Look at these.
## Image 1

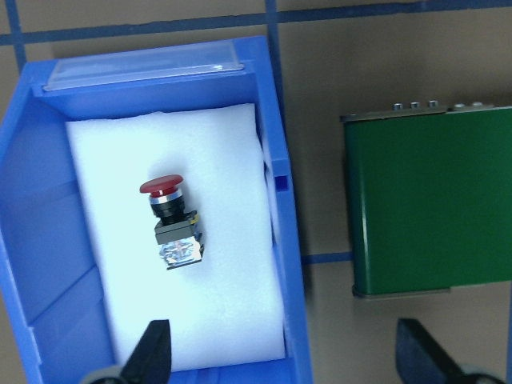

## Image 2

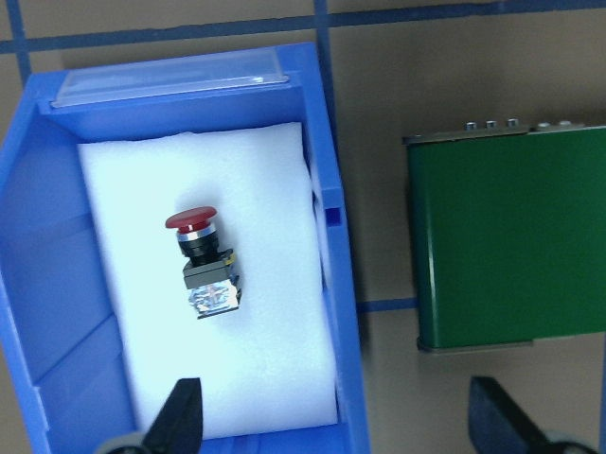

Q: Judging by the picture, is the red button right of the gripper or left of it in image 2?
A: left
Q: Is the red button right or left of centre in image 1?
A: left
